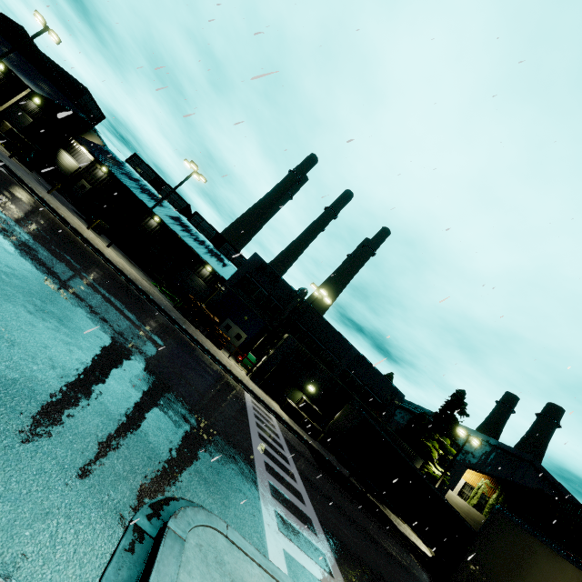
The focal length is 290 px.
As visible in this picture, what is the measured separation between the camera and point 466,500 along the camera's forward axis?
993 inches

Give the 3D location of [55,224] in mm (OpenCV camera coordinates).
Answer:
(-13543, -3851, 16766)

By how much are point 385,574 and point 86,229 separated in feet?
90.8

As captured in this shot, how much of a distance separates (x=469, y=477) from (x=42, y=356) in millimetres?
33412

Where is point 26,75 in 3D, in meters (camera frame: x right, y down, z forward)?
(-25.77, -20.98, 28.39)

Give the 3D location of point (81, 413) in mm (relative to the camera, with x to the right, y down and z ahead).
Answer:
(-3537, 2064, 4910)

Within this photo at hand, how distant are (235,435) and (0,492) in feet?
26.0

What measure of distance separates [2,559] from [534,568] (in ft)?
35.9

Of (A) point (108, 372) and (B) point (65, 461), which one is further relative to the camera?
(A) point (108, 372)

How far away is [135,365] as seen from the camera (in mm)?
8469

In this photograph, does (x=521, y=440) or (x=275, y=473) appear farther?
(x=521, y=440)

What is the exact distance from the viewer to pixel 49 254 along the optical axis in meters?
11.0

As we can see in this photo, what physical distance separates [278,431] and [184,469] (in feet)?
39.4

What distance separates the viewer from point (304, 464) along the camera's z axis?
588 inches

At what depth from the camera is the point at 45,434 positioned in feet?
13.1

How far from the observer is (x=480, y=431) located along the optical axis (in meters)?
53.2

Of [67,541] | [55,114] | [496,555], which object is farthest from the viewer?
[55,114]

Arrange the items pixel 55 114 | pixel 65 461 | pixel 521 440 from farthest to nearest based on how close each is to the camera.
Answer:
pixel 521 440
pixel 55 114
pixel 65 461

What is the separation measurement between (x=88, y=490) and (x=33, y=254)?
29.9 feet

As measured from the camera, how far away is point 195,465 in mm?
6426

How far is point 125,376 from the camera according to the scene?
7.33 m

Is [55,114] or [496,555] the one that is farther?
[55,114]

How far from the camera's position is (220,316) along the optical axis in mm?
32125
